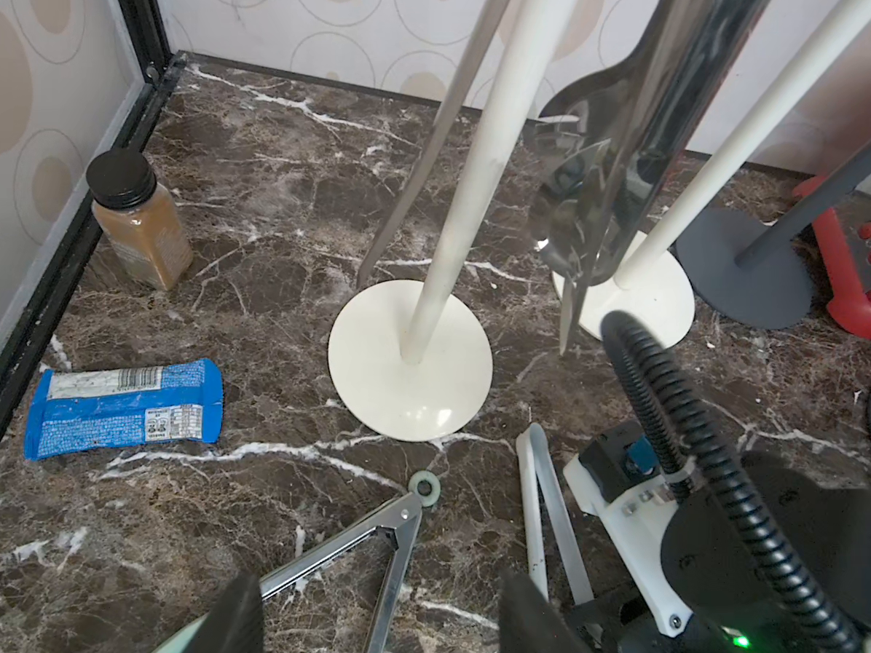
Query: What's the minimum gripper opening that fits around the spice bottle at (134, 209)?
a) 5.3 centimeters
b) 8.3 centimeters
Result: a)
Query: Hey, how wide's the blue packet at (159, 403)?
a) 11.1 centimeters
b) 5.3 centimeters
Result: b)
